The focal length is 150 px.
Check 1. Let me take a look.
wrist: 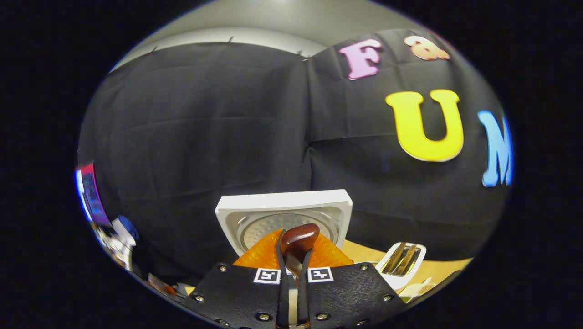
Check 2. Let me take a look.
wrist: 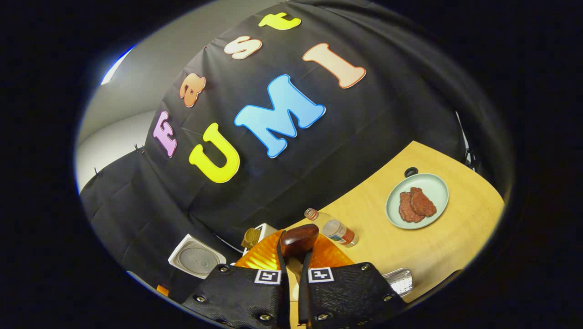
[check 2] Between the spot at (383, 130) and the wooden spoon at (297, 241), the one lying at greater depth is the spot at (383, 130).
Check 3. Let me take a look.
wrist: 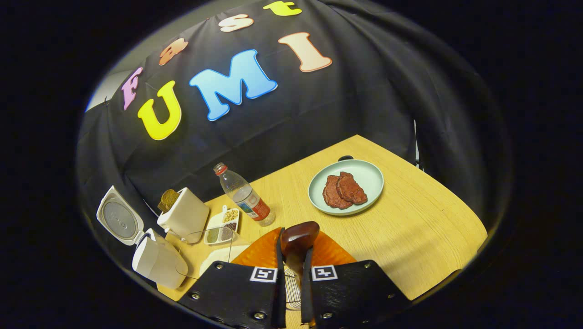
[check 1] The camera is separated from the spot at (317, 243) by 10.7 cm.
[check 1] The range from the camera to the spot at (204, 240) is 52.9 cm.
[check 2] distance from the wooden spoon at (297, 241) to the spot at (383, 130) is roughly 66.6 cm
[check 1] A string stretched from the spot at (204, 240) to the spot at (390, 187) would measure 87.0 cm.
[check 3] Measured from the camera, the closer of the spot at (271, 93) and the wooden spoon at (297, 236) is the wooden spoon at (297, 236).
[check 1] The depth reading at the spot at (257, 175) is 68.8 cm.
